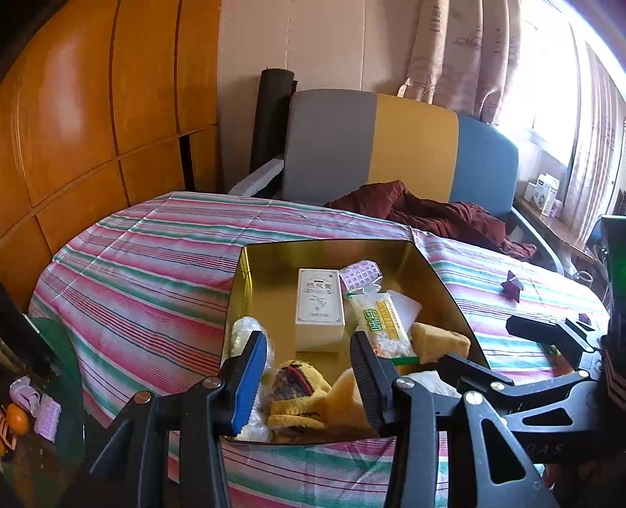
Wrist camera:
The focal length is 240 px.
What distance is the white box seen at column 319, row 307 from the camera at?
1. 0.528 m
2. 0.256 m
2
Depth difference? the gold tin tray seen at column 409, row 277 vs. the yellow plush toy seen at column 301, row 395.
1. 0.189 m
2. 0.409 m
1
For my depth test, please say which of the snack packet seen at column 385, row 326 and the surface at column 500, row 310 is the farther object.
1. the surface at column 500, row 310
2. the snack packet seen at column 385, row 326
1
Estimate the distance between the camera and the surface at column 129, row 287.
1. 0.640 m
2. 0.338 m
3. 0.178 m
2
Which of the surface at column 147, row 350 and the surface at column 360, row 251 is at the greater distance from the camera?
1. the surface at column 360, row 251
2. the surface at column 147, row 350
1
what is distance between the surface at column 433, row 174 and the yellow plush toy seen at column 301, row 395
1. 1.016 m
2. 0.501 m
1
